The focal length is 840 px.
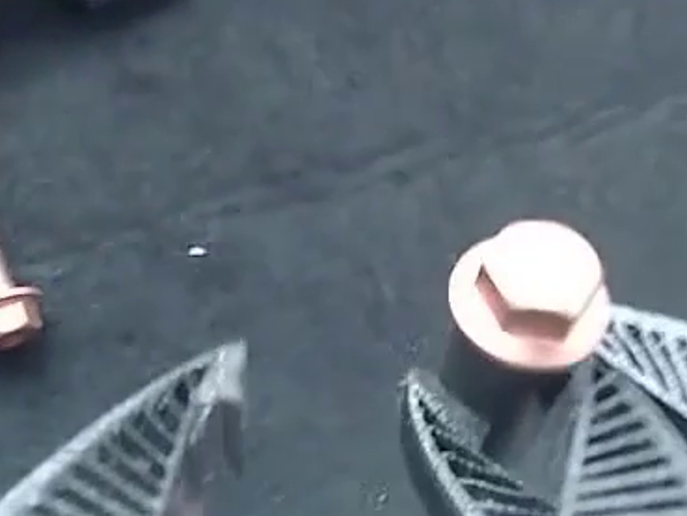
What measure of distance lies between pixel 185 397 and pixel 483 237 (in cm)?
14.9

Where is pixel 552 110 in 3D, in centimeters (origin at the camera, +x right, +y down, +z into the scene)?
(6.7, -4.7, 27.3)

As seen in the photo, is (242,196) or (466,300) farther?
(242,196)

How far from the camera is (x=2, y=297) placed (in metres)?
0.211

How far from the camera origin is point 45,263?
0.745 feet

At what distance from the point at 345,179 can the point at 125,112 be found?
6.8 centimetres

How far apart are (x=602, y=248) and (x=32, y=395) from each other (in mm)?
169

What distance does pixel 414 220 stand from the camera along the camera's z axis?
9.86 inches

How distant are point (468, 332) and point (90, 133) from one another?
0.558ft

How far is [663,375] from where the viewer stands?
0.429 ft

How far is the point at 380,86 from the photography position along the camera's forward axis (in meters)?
0.266

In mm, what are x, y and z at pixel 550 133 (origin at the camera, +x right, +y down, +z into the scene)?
(66, -40, 270)

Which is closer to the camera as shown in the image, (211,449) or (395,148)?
(211,449)

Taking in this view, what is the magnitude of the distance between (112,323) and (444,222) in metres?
0.100

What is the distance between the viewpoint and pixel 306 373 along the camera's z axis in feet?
0.748

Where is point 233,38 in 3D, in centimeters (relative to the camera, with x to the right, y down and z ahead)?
(-3.4, -6.9, 26.4)

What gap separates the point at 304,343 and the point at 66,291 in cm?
6.6

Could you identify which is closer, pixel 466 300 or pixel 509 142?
pixel 466 300

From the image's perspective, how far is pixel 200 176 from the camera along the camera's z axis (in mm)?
244

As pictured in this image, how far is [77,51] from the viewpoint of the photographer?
253 millimetres

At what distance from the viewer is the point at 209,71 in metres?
0.258
